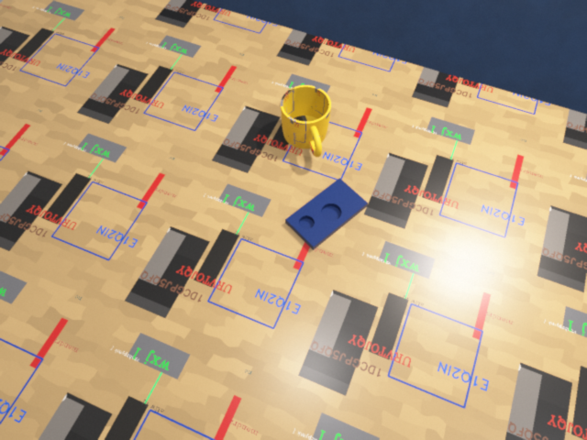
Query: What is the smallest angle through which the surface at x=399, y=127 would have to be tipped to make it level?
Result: 0°.
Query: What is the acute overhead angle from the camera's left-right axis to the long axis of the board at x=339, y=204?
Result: 42°.
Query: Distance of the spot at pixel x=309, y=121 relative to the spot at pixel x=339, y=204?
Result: 0.16 m.
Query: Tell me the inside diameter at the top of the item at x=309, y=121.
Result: 0.07 m.
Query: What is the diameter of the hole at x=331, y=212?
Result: 0.03 m.
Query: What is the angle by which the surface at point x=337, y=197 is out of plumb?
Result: 90°.
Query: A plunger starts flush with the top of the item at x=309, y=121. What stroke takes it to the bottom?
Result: 0.06 m.
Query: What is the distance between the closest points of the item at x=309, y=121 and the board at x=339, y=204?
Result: 0.04 m.
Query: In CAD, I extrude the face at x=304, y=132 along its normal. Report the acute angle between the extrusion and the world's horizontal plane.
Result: 2°.
